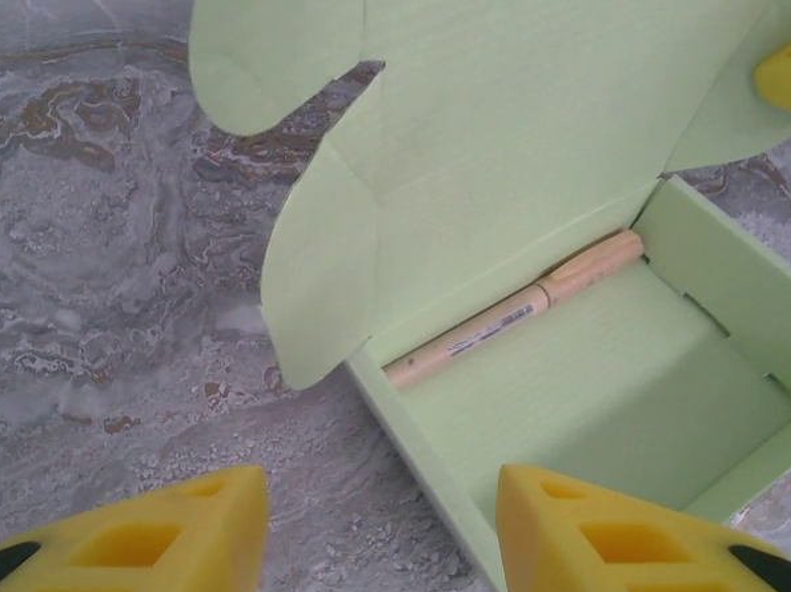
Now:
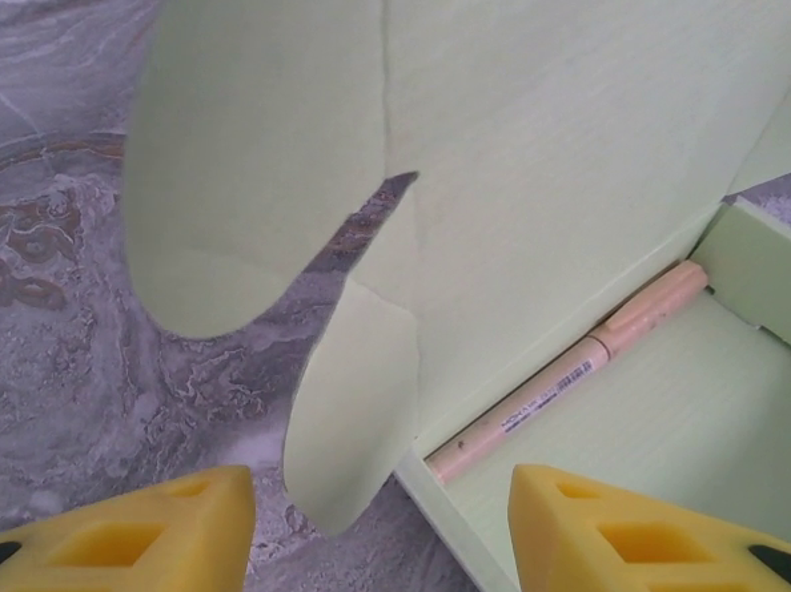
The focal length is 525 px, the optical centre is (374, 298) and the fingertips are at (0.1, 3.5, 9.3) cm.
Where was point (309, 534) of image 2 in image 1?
[281, 393]
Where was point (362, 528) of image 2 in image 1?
[327, 399]
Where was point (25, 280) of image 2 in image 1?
[85, 143]
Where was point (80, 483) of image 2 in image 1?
[98, 310]
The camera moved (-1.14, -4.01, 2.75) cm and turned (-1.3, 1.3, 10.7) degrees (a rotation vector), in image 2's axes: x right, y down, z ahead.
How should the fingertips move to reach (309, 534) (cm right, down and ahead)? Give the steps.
Same point in image 1: (281, 393)
Lens distortion: small
Without the rotation = (281, 393) rotated by (1.3, -1.3, -10.7) degrees = (287, 398)
Shift in y = 398 - 534 = -136 px
Pixels from centre = 398 - 298 = 100 px
Depth = (focal length * move down - pixels from centre * move ahead) / shift = (525 * (-4.01) - 100 * 2.75) / (-136) = (-2105.25 - 275) / (-136) = -2380.25 / (-136) = 17.5 cm
Right of the camera = (x - centre x) * depth / focal length = (309 - 374) * 17.5 / 525 = -2.2 cm
Down from the camera = (y - centre y) * depth / focal length = (534 - 298) * 17.5 / 525 = 7.9 cm
From the fingertips = (right, down, depth) - fingertips = (-2.2, 7.9, 17.5) - (0.1, 3.5, 9.3) = (-2.3, 4.4, 8.2) cm
If I closed now, would that point be between the fingertips? no
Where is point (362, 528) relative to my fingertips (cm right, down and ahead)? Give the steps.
Same point in image 1: (327, 399)
Lens distortion: small
Without the rotation = (327, 399) rotated by (1.3, -1.3, -10.7) degrees = (334, 395)
Shift in y = 395 - 528 = -133 px
Pixels from centre = 395 - 298 = 97 px
Depth = (focal length * move down - pixels from centre * move ahead) / shift = (525 * (-4.01) - 97 * 2.75) / (-133) = (-2105.25 - 266.75) / (-133) = -2372 / (-133) = 17.8 cm
Right of the camera = (x - centre x) * depth / focal length = (362 - 374) * 17.8 / 525 = -0.4 cm
Down from the camera = (y - centre y) * depth / focal length = (528 - 298) * 17.8 / 525 = 7.8 cm
From the fingertips = (right, down, depth) - fingertips = (-0.4, 7.8, 17.8) - (0.1, 3.5, 9.3) = (-0.5, 4.3, 8.5) cm
If I closed now, would that point be between the fingertips? no
